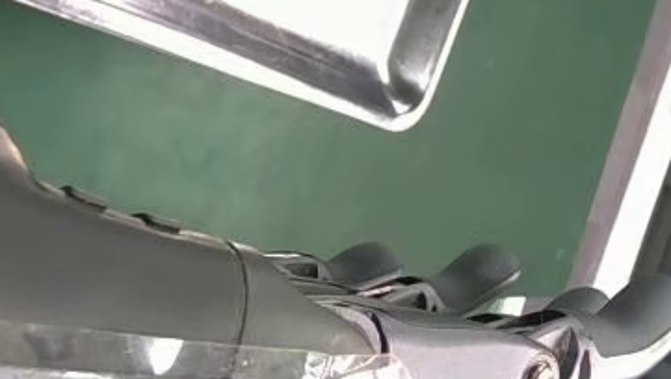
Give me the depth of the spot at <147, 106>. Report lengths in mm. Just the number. 347
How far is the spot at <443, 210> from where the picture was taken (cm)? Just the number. 52.4
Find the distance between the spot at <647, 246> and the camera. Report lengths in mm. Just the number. 2431
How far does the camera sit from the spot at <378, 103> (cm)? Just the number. 30.4
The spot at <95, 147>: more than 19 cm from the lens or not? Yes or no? Yes
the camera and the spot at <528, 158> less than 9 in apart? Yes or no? No
